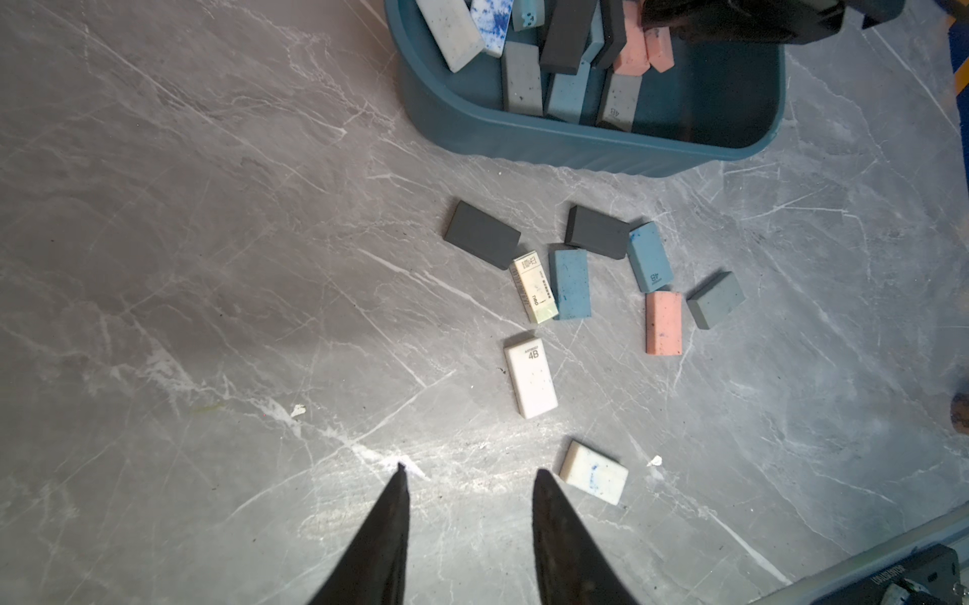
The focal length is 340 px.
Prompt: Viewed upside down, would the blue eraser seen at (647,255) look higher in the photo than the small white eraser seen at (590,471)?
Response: no

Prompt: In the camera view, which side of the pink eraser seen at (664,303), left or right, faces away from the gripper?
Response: right

